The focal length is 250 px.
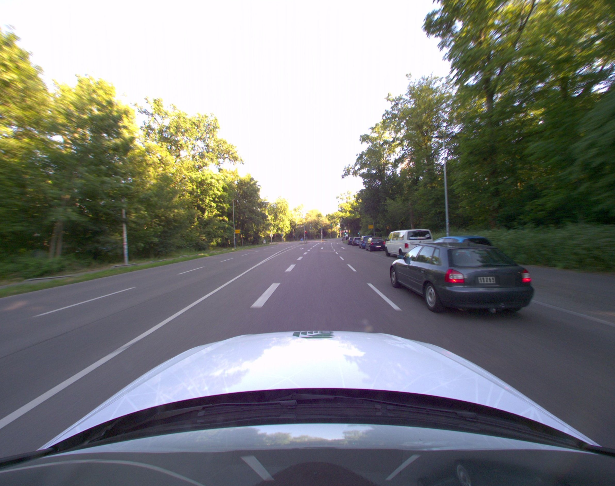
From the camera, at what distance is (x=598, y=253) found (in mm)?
8483

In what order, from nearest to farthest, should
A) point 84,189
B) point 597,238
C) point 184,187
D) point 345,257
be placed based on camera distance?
point 597,238, point 84,189, point 345,257, point 184,187

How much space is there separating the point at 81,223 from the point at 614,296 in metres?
23.7

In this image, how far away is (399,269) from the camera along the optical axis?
23.2 feet

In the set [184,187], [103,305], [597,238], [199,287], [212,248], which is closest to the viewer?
[103,305]

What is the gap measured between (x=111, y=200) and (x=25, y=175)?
636 centimetres

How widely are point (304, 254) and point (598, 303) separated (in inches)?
733

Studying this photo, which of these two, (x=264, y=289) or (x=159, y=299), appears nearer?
(x=159, y=299)

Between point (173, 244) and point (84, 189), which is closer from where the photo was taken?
point (84, 189)

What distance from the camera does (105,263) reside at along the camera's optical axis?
57.9 ft

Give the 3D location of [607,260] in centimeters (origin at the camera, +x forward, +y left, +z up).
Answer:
(818, -996, -58)

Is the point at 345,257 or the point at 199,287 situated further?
the point at 345,257

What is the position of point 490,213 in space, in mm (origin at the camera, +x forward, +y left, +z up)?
(18418, -13669, 2218)

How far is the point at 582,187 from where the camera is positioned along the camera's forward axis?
877cm

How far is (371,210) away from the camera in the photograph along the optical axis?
40613mm

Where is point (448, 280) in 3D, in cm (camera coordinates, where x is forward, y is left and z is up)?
(437, -249, -64)

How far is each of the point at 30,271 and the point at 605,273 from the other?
2317 cm

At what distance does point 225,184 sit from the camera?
3732cm

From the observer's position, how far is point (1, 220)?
1184 centimetres

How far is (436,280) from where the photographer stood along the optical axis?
4.86m

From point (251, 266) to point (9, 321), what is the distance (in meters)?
9.39

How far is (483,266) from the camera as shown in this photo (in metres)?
4.28

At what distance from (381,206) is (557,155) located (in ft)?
97.3
